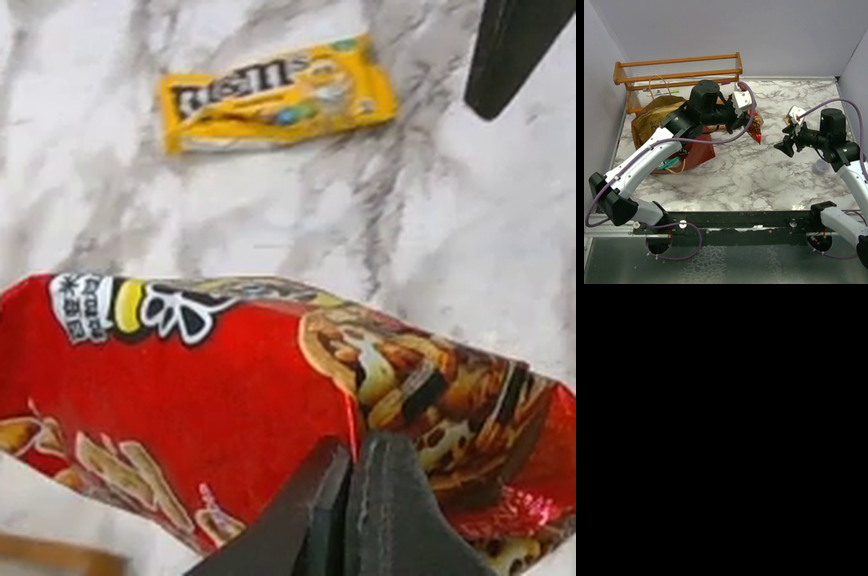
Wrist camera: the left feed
The physical width of the yellow packet at <275, 96> comes out to 49mm.
The actual length of the yellow packet at <275, 96> is close to 128mm.
